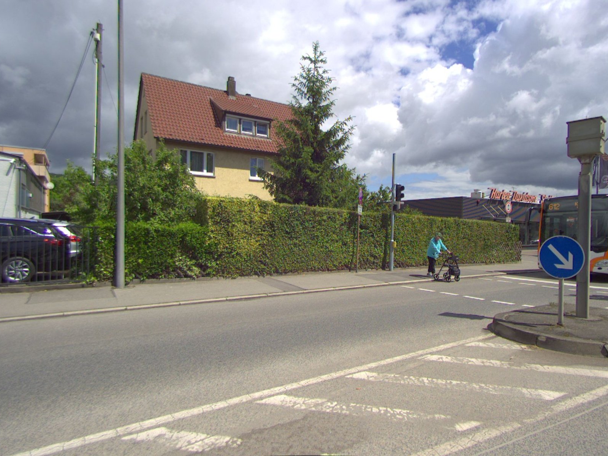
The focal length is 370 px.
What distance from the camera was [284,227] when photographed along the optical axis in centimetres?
1154

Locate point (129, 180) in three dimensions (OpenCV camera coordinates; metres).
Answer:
(-4.44, -1.16, 9.68)

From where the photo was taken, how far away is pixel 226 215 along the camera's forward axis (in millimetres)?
10519

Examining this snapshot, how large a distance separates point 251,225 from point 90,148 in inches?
184

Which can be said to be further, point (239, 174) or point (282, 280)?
point (239, 174)

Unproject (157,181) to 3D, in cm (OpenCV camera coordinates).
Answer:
(-381, -117, 989)

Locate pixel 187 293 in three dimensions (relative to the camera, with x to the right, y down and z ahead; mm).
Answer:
(-2561, 1387, 8276)

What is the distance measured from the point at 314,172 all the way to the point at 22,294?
10436 millimetres

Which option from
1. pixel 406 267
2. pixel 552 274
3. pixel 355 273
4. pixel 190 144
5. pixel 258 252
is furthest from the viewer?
pixel 190 144

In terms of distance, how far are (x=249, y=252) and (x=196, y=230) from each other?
165cm

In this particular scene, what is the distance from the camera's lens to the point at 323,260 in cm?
1255

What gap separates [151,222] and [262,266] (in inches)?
133

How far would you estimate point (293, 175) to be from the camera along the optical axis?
16.5 metres

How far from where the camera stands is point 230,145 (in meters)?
23.8

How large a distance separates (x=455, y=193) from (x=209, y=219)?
25.3 m

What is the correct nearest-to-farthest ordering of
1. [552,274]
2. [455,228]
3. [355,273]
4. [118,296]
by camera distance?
1. [552,274]
2. [118,296]
3. [355,273]
4. [455,228]

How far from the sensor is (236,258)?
10795 millimetres

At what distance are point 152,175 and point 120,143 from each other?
1801 millimetres

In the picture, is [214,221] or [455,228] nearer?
[214,221]

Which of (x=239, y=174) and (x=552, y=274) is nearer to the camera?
(x=552, y=274)

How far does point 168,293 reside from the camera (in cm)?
824

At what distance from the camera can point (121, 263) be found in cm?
921

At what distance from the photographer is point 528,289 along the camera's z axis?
9817mm
